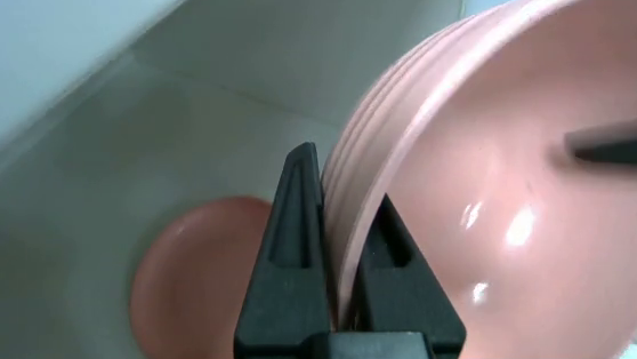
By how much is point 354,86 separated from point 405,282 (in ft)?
0.935

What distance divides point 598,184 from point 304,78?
26.5cm

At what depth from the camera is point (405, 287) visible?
0.072 meters

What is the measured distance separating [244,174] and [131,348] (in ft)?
0.678

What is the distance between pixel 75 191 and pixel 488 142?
46.9 centimetres

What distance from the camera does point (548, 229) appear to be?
0.160m

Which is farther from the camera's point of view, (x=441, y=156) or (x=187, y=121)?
(x=187, y=121)

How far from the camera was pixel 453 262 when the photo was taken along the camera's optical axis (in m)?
0.159

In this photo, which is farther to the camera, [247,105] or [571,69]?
[247,105]

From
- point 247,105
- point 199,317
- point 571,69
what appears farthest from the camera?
point 247,105

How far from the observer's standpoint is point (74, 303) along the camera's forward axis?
350 millimetres

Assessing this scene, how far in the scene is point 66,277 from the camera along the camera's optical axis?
0.369m

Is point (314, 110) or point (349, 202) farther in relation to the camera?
point (314, 110)

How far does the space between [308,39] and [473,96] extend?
0.718 ft

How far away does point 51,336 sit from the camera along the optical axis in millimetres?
330

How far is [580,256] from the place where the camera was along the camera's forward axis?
15.7 cm

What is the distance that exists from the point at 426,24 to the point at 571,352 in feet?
0.680

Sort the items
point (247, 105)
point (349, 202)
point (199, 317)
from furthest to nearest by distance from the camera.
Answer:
point (247, 105) → point (199, 317) → point (349, 202)

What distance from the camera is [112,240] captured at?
0.393 meters

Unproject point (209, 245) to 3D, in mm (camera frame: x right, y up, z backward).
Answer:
(-98, -59, -329)

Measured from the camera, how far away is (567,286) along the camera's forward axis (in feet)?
0.513

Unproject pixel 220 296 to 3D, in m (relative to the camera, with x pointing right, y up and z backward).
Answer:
(-0.090, -0.108, -0.337)

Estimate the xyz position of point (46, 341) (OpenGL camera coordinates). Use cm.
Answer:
(-25.2, -14.9, -32.8)
